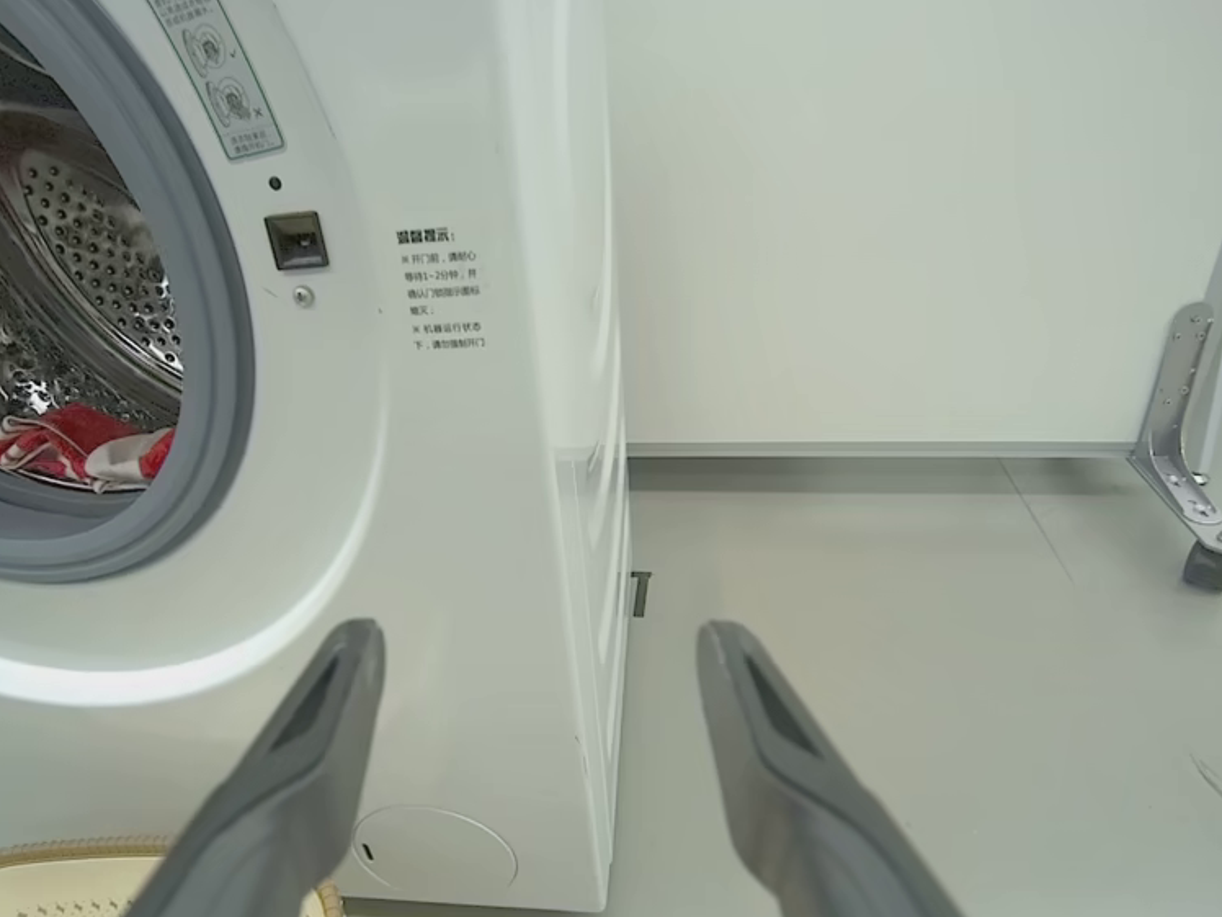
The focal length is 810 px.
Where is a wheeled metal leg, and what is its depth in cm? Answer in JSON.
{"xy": [1157, 451], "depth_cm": 81.6}
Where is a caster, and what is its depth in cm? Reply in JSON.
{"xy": [1208, 569], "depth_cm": 72.5}
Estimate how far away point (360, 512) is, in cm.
36.4
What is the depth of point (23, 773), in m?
0.513
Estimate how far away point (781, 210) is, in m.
0.762
